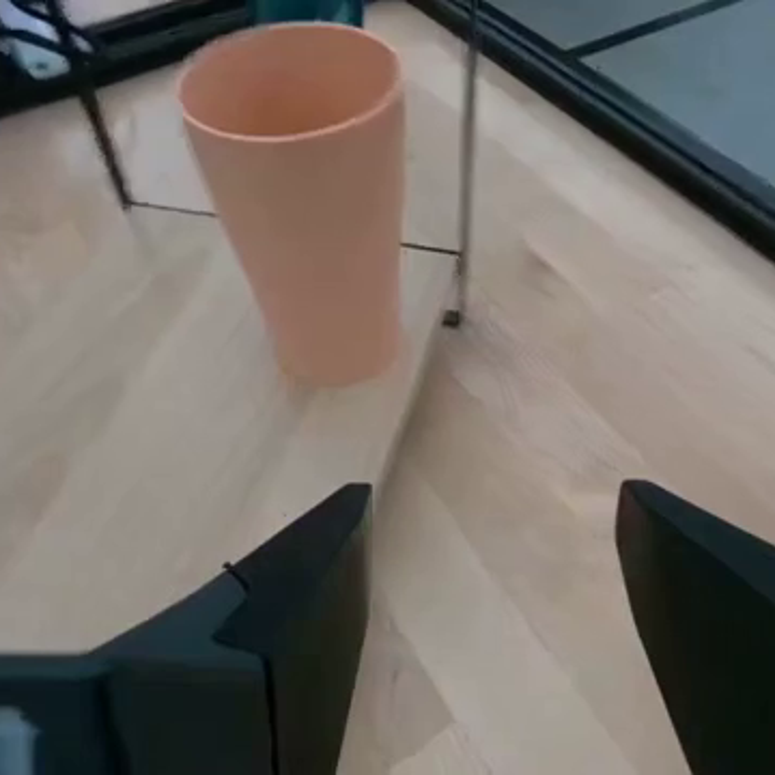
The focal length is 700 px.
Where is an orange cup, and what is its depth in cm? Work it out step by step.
Location: (291, 93)
Edge pixels: (214, 204), (401, 204)
Span in pixels = 401 - 214 = 187 px
True span: about 6.6 cm
Depth = focal length * true span / span in pixels = 700 * 6.6 / 187 = 24.7 cm
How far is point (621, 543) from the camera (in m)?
0.103
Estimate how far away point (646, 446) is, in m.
0.338
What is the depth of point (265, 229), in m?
0.240
